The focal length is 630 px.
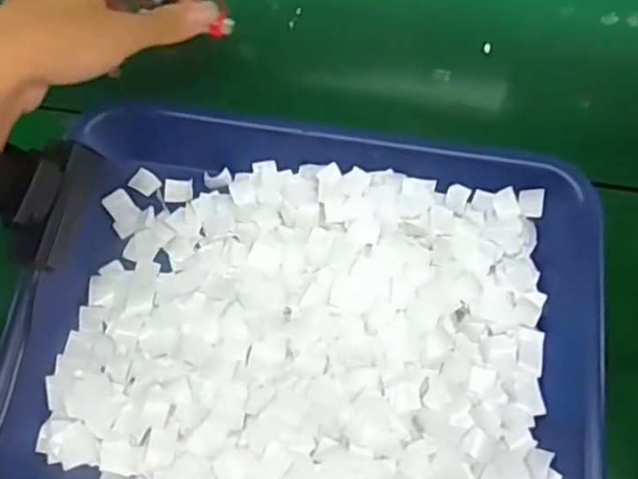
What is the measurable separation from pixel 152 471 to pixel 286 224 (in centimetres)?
16.5

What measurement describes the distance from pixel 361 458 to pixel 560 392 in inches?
4.83

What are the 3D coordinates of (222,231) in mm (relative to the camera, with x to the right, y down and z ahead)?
(-62, -5, 401)

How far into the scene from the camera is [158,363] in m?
0.37

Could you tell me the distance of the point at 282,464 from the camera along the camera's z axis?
34.9 cm

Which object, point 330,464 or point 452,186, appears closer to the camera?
point 330,464

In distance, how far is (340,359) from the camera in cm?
37.0

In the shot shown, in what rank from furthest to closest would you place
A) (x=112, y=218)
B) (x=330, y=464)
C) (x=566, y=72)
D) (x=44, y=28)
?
(x=566, y=72) > (x=112, y=218) > (x=330, y=464) > (x=44, y=28)

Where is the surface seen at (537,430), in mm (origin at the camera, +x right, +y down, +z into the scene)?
(128, 112, 367)

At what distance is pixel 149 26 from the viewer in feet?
1.14

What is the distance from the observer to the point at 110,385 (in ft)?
1.21

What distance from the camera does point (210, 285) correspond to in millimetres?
385

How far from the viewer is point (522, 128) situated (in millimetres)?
590

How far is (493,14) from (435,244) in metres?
0.30

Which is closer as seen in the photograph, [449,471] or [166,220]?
[449,471]

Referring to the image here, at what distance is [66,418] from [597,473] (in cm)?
29.7

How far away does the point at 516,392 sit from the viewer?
0.37 m

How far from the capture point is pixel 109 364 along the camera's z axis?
1.224 feet

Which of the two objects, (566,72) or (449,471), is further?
(566,72)

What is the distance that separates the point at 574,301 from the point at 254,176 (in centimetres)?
21.5

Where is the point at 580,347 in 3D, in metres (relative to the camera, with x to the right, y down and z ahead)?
(0.154, 0.064, 0.371)

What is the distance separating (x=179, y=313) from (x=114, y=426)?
74mm

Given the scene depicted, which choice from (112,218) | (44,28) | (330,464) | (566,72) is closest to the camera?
(44,28)
